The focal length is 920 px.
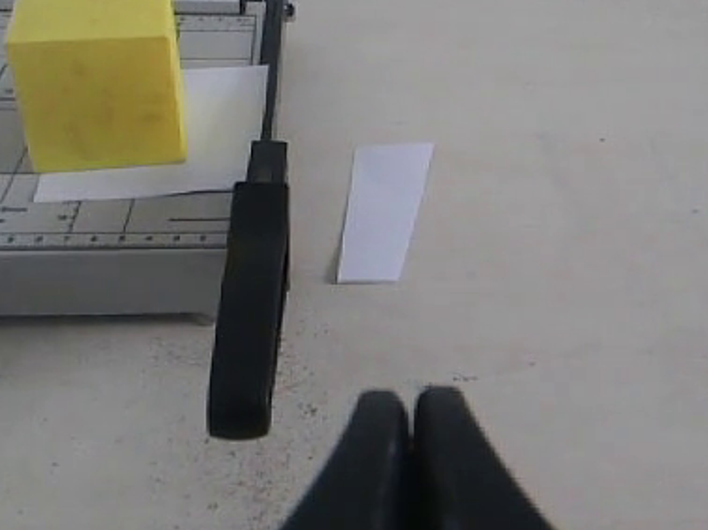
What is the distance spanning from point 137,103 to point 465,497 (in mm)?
314

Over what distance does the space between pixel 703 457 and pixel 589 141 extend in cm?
20.4

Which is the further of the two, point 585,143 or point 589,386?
point 585,143

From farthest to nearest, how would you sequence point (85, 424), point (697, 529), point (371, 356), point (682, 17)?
point (682, 17) > point (371, 356) > point (85, 424) > point (697, 529)

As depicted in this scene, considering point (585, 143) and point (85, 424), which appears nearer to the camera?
point (85, 424)

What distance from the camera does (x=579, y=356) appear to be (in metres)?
0.364

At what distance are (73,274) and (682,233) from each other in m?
0.267

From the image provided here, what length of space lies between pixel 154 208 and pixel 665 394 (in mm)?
212

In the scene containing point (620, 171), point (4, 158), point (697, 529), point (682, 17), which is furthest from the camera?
point (682, 17)

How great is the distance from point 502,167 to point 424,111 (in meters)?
0.065

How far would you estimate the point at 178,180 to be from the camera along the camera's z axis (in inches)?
15.25

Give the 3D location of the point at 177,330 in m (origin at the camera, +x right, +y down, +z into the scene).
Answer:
(-0.070, 0.026, 0.375)

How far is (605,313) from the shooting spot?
38.3cm

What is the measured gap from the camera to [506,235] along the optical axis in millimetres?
422

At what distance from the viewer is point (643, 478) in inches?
12.66

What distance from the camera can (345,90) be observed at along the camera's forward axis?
0.519m

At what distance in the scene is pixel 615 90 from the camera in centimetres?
52.0

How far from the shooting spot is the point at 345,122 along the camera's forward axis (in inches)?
19.42

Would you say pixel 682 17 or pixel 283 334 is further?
pixel 682 17

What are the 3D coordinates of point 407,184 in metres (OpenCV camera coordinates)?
(0.026, -0.040, 0.450)

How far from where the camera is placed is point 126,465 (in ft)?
1.074

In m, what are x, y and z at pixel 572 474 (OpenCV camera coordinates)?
(0.076, 0.073, 0.322)

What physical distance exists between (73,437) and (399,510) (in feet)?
0.873
